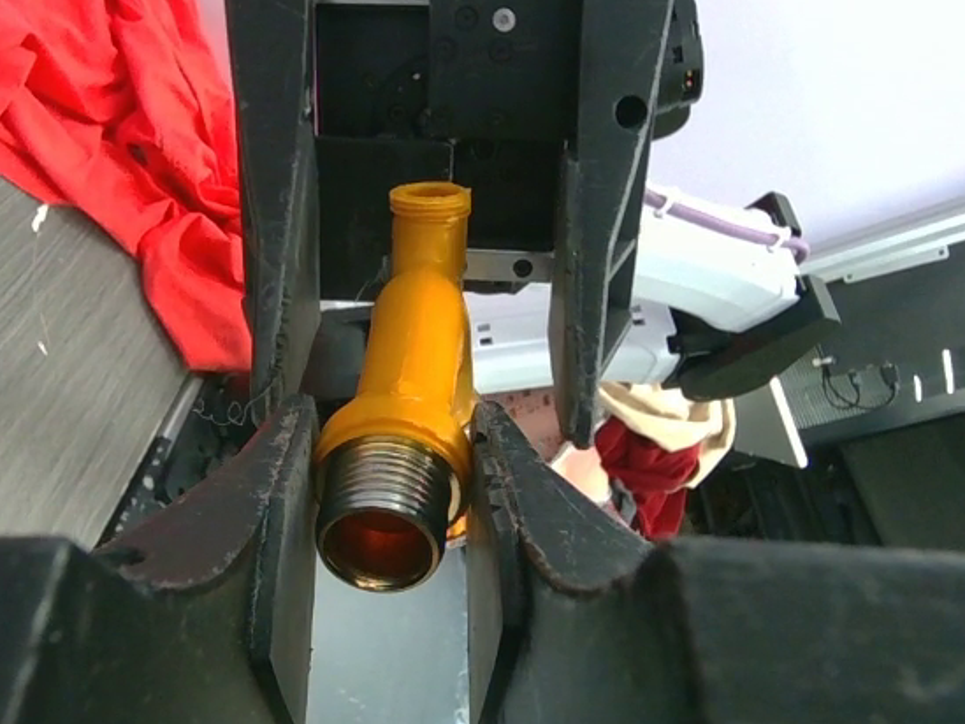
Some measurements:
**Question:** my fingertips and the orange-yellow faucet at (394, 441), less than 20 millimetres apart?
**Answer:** No.

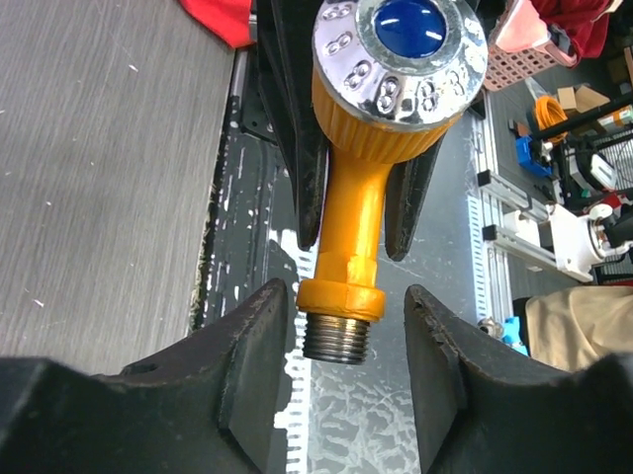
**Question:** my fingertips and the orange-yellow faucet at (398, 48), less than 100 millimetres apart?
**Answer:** Yes.

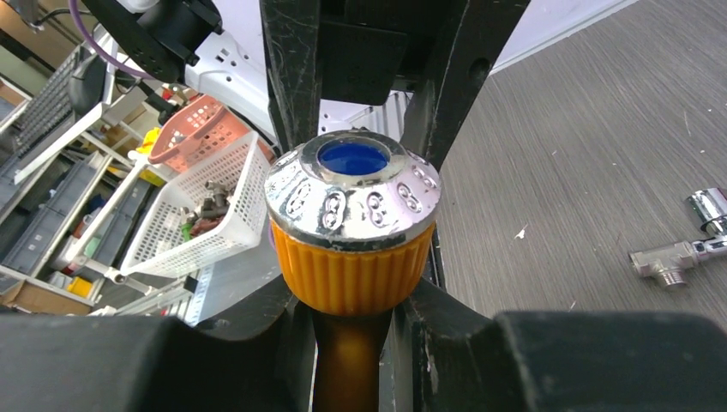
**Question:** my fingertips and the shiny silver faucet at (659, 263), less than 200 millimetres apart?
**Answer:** No.

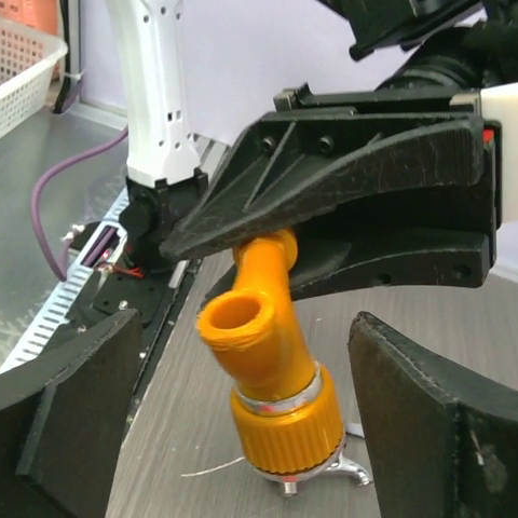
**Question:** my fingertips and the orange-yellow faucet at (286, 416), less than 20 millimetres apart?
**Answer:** No.

